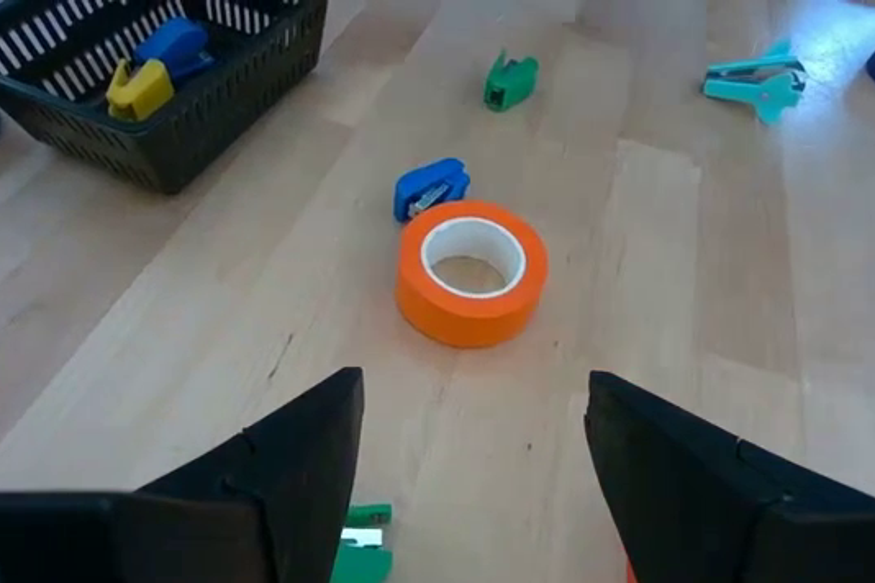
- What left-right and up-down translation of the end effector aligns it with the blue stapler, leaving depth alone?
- Left 0.7 cm, up 2.1 cm.
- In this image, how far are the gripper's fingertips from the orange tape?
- 13.8 cm.
